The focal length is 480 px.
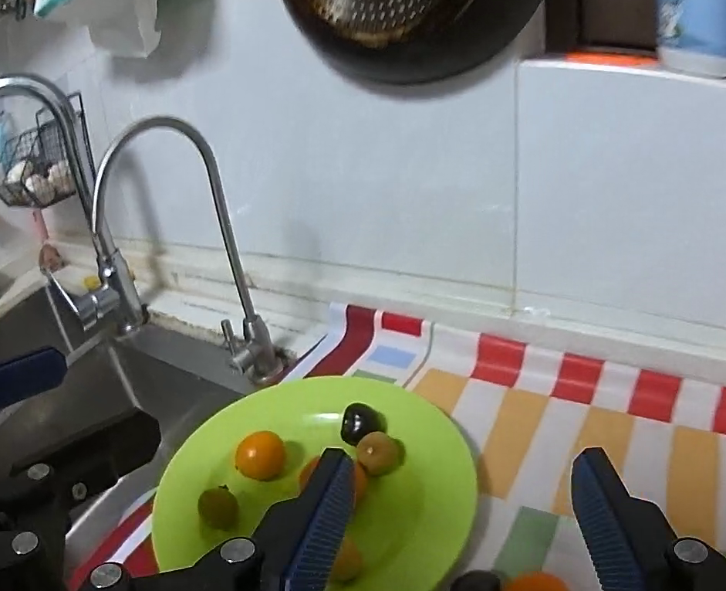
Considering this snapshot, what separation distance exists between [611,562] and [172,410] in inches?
17.47

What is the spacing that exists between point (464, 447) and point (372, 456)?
2.40 inches

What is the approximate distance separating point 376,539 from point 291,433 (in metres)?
0.118

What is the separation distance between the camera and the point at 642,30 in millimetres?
282

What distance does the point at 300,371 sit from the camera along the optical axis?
0.434 m

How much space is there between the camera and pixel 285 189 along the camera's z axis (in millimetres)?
471

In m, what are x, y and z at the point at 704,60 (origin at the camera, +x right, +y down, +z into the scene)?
(0.214, -0.164, 0.226)

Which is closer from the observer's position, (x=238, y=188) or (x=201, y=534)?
(x=201, y=534)

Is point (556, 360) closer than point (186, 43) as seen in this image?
Yes

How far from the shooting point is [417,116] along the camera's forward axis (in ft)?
1.169

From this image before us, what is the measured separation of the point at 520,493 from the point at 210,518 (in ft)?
0.666

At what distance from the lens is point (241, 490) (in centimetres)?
30.9

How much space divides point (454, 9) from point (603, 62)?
11.0cm

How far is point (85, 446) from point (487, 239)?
0.329m

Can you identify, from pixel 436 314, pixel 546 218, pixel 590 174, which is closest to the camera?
pixel 590 174

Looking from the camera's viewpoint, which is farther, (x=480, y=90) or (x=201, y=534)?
(x=480, y=90)

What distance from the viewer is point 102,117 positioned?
23.90 inches

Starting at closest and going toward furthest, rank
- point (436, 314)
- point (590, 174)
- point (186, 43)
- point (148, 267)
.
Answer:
point (590, 174) → point (436, 314) → point (186, 43) → point (148, 267)

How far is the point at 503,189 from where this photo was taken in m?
0.347

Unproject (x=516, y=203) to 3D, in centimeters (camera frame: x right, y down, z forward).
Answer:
(11.5, -7.2, 34.5)

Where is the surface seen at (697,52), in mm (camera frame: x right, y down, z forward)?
(208, -169, 226)

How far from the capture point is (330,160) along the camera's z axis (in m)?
0.423

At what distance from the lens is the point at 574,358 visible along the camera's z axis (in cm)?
35.3
